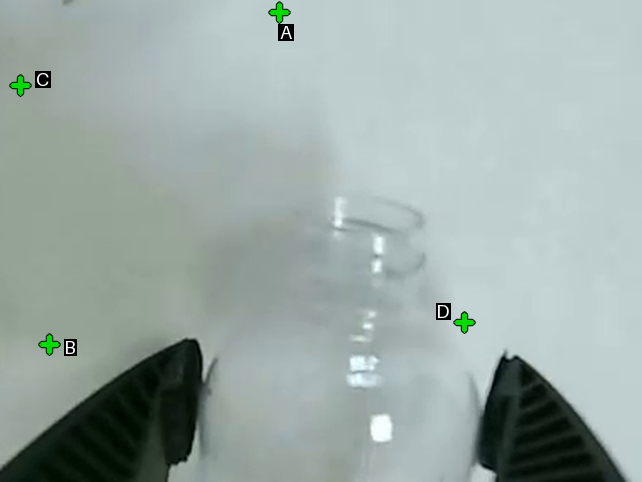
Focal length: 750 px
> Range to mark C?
4.9 inches
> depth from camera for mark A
5.0 inches
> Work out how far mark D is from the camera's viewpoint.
5.8 inches
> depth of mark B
5.2 inches
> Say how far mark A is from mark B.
2.8 inches
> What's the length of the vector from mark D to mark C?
3.6 inches
